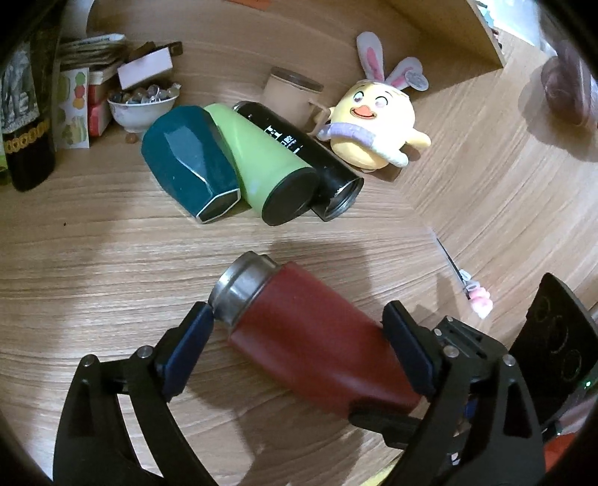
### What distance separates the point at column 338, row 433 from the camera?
11.2 centimeters

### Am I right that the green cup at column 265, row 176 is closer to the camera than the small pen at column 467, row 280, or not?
yes

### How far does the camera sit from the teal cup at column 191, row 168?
15.2 centimeters

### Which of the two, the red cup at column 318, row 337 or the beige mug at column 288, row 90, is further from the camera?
the beige mug

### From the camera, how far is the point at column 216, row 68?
27.6 centimeters

